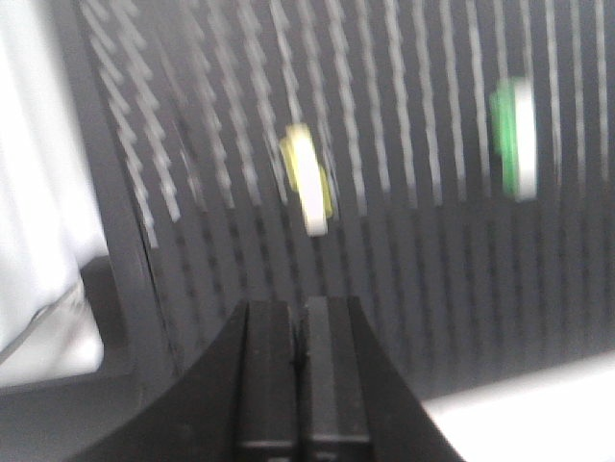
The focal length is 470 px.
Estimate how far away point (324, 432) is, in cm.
7.2
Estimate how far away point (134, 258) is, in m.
0.272
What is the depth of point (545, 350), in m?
0.318
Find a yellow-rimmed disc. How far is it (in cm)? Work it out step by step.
Position in the image: (307, 180)
Opposite edges: (293, 124), (322, 235)
Span in pixels = sqrt((322 - 293)**2 + (235 - 124)**2) = 115 px
Physical span ~ 6.8 cm
Depth = focal length * physical span / span in pixels = 470 * 6.8 / 115 = 27.8 cm
